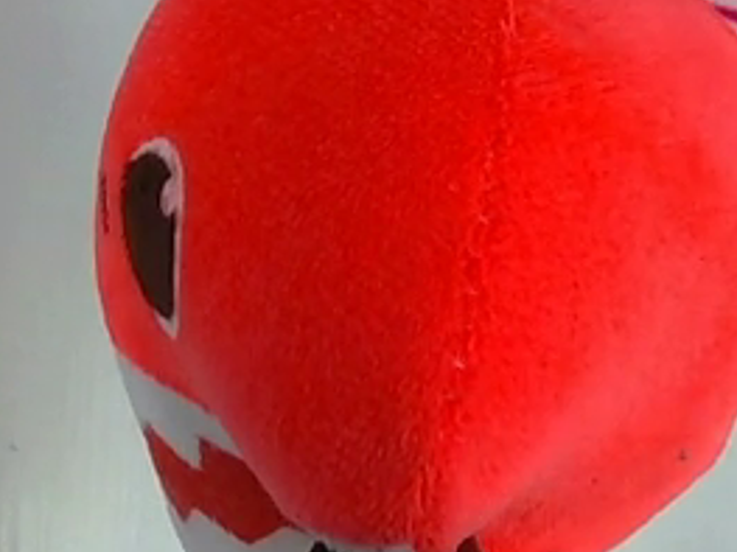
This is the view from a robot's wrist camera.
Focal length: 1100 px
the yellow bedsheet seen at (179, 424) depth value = not in the image
can see the shark = yes
